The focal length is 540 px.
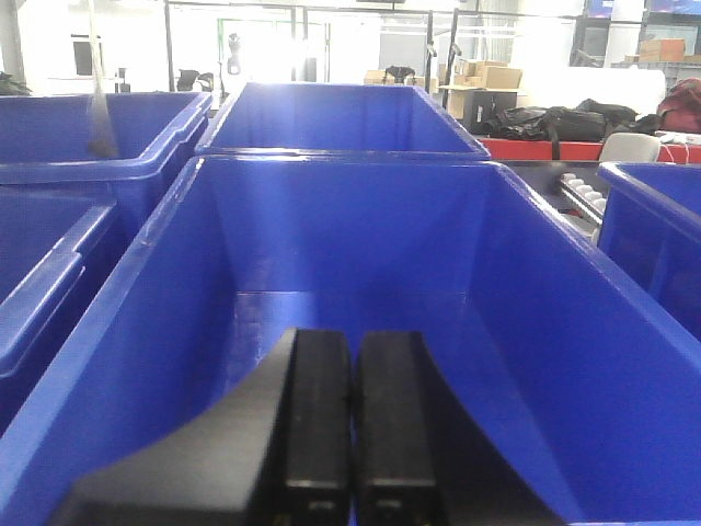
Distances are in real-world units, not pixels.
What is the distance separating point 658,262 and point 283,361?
51.7 cm

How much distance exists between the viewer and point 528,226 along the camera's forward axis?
51.4 centimetres

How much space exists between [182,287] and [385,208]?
25.6 cm

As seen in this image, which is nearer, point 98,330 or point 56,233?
point 98,330

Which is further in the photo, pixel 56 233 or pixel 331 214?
pixel 331 214

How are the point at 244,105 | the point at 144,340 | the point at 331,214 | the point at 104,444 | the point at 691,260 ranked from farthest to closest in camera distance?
the point at 244,105, the point at 331,214, the point at 691,260, the point at 144,340, the point at 104,444

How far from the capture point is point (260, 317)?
60.6 cm

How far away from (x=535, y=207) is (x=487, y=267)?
11.9 centimetres

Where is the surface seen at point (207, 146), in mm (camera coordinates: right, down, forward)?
(-153, -108, 638)

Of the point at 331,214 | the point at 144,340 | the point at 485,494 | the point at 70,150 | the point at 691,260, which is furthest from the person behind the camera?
the point at 70,150

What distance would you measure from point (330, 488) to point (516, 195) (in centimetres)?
51.1

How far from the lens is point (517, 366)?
1.691ft

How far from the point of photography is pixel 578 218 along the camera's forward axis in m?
1.021

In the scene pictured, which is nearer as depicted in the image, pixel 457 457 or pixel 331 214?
pixel 457 457

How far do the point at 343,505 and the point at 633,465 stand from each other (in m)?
0.340

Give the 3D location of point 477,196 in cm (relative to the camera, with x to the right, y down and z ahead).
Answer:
(15.9, -4.8, 61.9)

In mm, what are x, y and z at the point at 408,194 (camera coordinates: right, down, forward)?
(80, -50, 616)

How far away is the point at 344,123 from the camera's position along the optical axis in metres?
1.035

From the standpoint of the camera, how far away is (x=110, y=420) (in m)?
0.301

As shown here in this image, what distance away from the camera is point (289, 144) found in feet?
3.385

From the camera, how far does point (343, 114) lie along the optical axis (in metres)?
1.031

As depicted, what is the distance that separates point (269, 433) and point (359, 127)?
0.995 meters

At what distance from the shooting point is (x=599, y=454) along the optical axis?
1.244 ft
